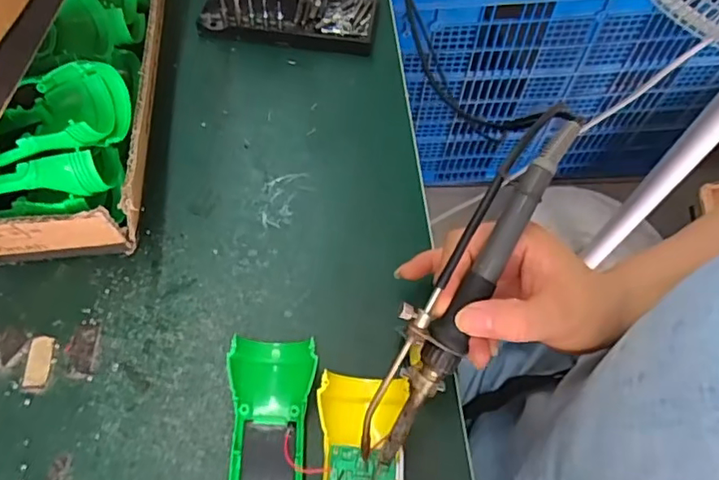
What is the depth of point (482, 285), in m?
0.272
